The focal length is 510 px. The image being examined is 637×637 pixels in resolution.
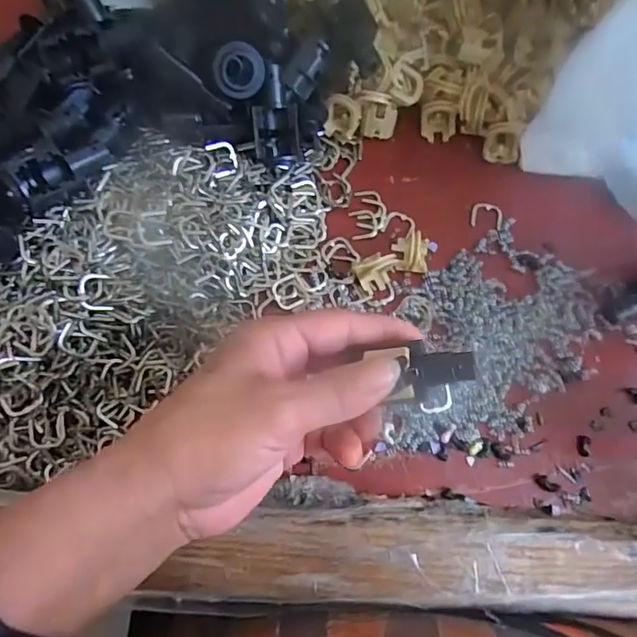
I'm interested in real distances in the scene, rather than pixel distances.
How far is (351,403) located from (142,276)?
5.59 inches

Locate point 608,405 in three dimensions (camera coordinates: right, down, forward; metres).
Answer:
(0.164, 0.049, 0.286)

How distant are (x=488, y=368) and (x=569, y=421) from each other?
0.177 ft

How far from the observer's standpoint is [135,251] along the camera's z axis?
26.7 cm

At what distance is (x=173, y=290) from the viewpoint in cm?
27.3

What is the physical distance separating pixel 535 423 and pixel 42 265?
275 mm

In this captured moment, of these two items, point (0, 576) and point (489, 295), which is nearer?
point (0, 576)

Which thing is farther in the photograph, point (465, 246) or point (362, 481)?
point (465, 246)

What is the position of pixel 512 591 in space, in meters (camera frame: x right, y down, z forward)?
(0.095, 0.133, 0.246)

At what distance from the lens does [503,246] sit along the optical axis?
30.8 centimetres

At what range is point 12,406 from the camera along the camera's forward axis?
10.28 inches

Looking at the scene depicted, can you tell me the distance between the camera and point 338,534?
0.837 ft

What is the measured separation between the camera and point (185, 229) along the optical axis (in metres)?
0.280

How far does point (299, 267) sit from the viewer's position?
0.304m

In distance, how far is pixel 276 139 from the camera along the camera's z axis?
0.981 ft

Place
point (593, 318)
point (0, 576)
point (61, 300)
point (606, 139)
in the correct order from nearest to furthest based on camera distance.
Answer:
point (0, 576), point (606, 139), point (61, 300), point (593, 318)

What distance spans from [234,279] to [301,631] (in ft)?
0.601

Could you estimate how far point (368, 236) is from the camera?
1.020ft

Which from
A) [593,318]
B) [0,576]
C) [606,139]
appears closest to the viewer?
[0,576]

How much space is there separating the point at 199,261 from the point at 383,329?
121mm

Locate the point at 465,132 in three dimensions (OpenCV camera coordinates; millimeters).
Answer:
(95, -120, 326)

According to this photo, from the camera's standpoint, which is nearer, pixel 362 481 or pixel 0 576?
pixel 0 576

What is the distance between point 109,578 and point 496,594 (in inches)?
7.08
